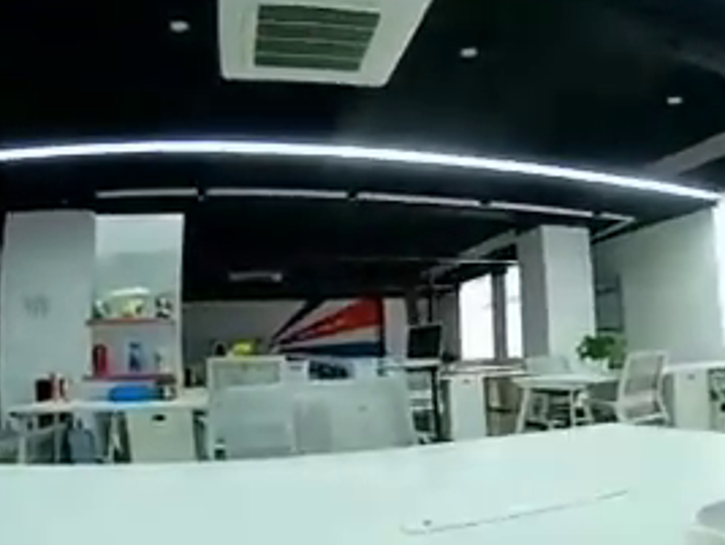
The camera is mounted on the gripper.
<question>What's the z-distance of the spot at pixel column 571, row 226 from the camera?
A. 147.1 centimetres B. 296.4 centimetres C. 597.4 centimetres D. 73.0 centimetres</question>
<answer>C</answer>
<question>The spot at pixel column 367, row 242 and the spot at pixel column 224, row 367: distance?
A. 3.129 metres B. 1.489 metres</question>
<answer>A</answer>
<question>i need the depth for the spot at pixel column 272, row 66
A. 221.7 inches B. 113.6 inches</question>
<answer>B</answer>
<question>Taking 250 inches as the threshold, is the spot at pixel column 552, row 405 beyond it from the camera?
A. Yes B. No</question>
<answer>B</answer>
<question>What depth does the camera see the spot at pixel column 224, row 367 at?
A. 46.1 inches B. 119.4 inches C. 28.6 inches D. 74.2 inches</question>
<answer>B</answer>
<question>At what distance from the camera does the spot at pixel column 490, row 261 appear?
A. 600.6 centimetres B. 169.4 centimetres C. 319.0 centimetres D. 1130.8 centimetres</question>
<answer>A</answer>
